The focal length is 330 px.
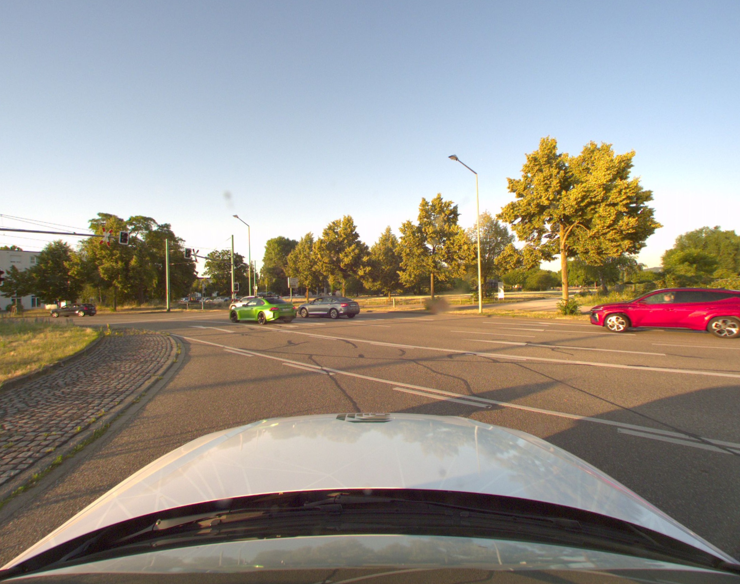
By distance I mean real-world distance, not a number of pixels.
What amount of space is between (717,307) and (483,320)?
29.1 ft

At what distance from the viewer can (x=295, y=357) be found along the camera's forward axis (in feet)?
25.9

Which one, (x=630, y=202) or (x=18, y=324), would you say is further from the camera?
(x=630, y=202)

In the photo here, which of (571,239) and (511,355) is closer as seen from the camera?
(511,355)

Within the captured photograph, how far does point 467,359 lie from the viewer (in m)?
7.59

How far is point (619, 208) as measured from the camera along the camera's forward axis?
54.0ft

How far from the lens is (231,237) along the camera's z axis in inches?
1466

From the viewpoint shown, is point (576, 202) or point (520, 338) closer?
point (520, 338)

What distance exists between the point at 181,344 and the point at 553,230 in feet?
66.9

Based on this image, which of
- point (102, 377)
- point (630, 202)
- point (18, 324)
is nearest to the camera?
point (102, 377)

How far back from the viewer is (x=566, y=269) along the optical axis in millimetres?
19580

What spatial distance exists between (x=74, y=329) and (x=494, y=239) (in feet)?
106

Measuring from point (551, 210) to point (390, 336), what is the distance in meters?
12.8

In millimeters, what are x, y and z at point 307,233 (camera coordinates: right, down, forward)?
(-8758, -8133, 45876)

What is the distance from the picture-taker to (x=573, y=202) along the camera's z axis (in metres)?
16.4

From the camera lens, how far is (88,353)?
26.8 feet

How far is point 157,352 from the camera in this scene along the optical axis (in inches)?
333

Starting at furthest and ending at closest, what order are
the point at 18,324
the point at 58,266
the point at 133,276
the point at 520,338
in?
the point at 58,266
the point at 133,276
the point at 18,324
the point at 520,338

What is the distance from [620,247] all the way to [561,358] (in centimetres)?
1267

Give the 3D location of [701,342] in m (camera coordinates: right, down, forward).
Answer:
(9.62, 1.45, 9.95)

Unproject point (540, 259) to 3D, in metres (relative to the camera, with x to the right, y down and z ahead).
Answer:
(10.32, -1.96, 20.36)

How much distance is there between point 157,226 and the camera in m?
48.5

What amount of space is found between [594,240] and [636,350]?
10.8 metres
